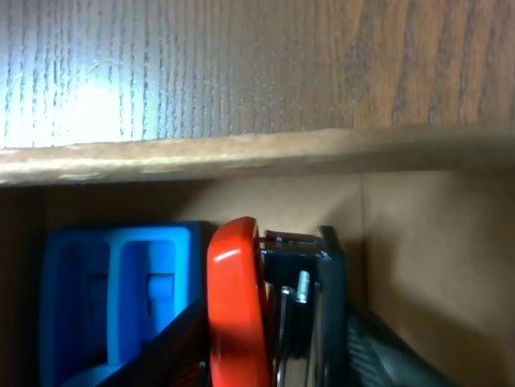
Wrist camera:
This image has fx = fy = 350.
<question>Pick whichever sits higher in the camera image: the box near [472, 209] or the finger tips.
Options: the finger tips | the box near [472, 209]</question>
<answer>the box near [472, 209]</answer>
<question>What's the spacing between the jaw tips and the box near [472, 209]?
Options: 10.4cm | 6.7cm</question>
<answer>10.4cm</answer>
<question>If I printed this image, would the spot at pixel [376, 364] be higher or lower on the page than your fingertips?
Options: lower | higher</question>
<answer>lower</answer>
